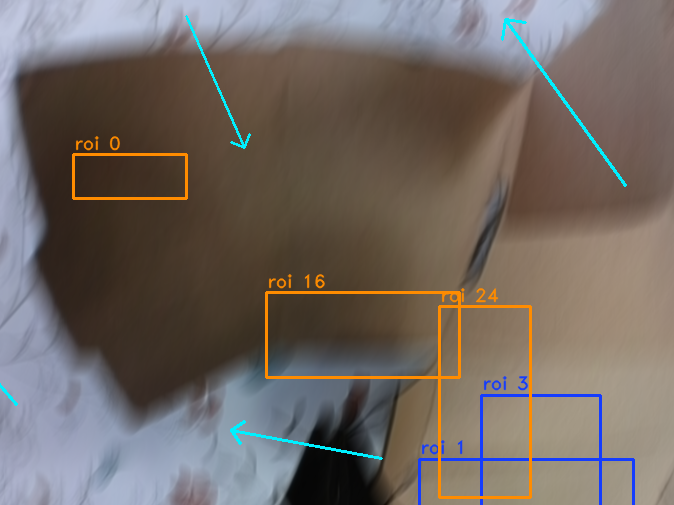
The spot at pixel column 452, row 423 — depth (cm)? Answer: 11.6 centimetres
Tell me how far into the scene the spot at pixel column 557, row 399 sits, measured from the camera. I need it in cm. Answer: 11.6 centimetres
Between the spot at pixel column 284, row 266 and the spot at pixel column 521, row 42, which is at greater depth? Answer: the spot at pixel column 521, row 42
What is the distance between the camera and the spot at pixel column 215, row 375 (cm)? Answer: 10.9 centimetres
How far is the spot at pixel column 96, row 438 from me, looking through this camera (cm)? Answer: 11.3 centimetres
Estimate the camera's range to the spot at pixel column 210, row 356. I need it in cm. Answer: 10.4 centimetres
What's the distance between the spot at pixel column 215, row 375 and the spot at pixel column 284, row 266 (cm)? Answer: 4.7 centimetres
